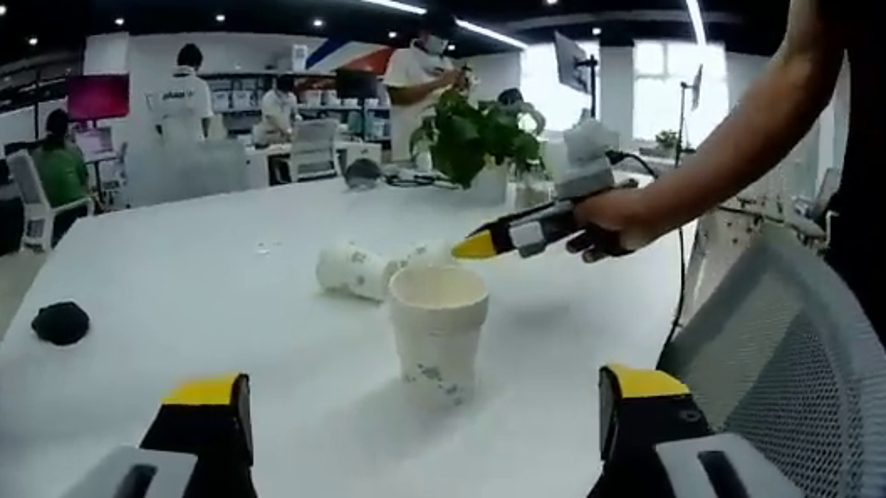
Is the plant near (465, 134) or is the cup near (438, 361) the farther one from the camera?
Looks like the plant.
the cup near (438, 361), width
Somewhere near 5.9 cm.
